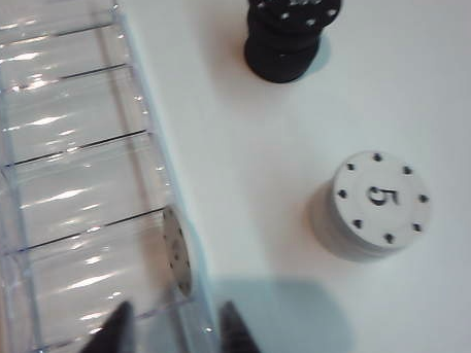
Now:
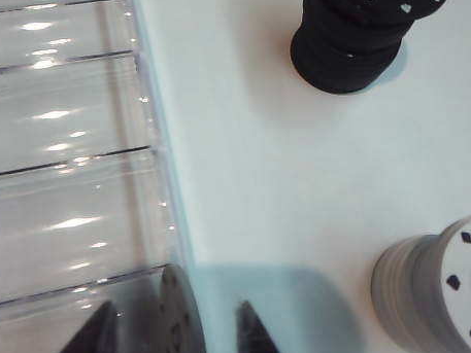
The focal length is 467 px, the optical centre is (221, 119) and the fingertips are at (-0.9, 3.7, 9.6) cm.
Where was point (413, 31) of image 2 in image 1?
[330, 30]
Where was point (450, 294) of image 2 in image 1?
[340, 201]
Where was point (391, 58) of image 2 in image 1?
[314, 53]
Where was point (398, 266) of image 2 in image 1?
[321, 194]
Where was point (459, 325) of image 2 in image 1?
[346, 219]
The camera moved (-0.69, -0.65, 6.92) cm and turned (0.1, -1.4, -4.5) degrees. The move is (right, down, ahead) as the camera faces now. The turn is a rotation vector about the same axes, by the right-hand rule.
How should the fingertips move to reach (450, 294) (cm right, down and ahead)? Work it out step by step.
Match in image 1: (340, 201)
Lens distortion: small
Without the rotation = (340, 201) rotated by (-0.1, 1.4, 4.5) degrees = (345, 212)
Shift in x = 345 - 450 = -105 px
Pixels from centre = 345 - 221 = 124 px
Depth = (focal length * move right - pixels from centre * move ahead) / shift = (467 * (-0.69) - 124 * 6.92) / (-105) = (-322.23 - 858.08) / (-105) = -1180.31 / (-105) = 11.2 cm
Right of the camera = (x - centre x) * depth / focal length = (450 - 221) * 11.2 / 467 = 5.5 cm
Down from the camera = (y - centre y) * depth / focal length = (294 - 119) * 11.2 / 467 = 4.2 cm
Offset = (right, down, depth) - fingertips = (5.5, 4.2, 11.2) - (-0.9, 3.7, 9.6) = (6.4, 0.5, 1.6) cm
Would the fingertips close on that exact spot? no
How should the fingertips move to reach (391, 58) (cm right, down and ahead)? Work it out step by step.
Match in image 1: (314, 53)
Lens distortion: small
Without the rotation = (314, 53) rotated by (-0.1, 1.4, 4.5) degrees = (331, 61)
Shift in x = 331 - 391 = -60 px
Pixels from centre = 331 - 221 = 110 px
Depth = (focal length * move right - pixels from centre * move ahead) / shift = (467 * (-0.69) - 110 * 6.92) / (-60) = (-322.23 - 761.2) / (-60) = -1083.43 / (-60) = 18.1 cm
Right of the camera = (x - centre x) * depth / focal length = (391 - 221) * 18.1 / 467 = 6.6 cm
Down from the camera = (y - centre y) * depth / focal length = (58 - 119) * 18.1 / 467 = -2.4 cm
Offset = (right, down, depth) - fingertips = (6.6, -2.4, 18.1) - (-0.9, 3.7, 9.6) = (7.5, -6.1, 8.5) cm
Would the fingertips close on that exact spot? no
